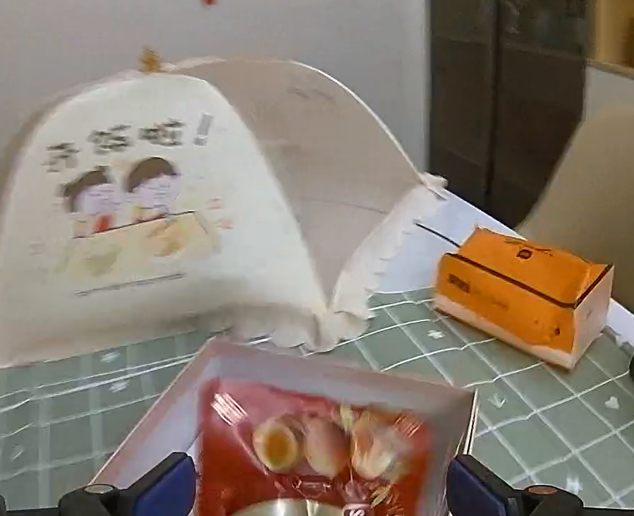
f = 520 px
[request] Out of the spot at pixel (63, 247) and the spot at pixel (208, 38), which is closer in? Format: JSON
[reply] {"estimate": "spot at pixel (63, 247)"}
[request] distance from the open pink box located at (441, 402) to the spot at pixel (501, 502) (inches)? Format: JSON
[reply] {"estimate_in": 9.7}
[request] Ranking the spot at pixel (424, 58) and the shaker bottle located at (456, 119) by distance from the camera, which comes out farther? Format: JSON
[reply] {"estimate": null}
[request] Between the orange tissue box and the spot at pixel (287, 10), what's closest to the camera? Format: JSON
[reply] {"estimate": "orange tissue box"}
